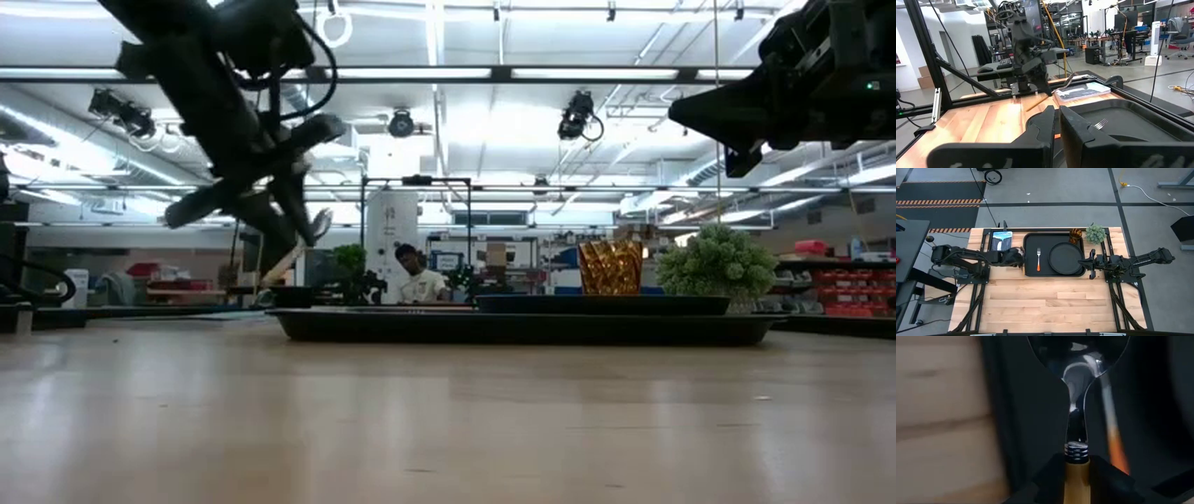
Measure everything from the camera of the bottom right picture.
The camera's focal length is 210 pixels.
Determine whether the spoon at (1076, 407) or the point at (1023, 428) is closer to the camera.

The spoon at (1076, 407).

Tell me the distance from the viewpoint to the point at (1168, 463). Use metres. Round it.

0.25 metres.

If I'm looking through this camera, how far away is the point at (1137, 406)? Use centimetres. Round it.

24 centimetres.

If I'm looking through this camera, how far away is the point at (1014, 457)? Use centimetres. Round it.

17 centimetres.

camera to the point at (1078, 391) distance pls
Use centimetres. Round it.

10 centimetres.

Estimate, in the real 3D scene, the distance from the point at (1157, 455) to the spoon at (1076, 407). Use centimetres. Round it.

19 centimetres.

